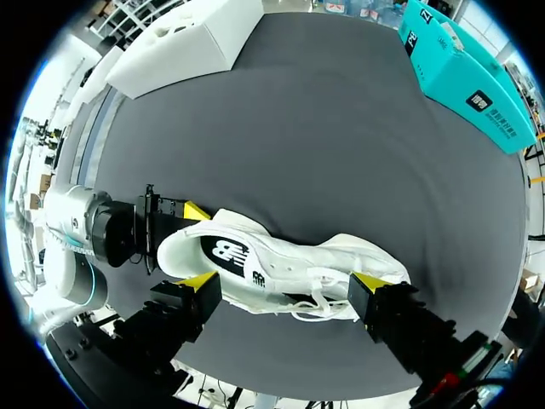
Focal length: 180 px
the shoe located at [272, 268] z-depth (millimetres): 155
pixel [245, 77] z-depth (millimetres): 265
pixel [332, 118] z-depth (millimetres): 241
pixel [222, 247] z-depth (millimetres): 205
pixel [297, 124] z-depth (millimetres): 248
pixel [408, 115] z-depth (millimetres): 225
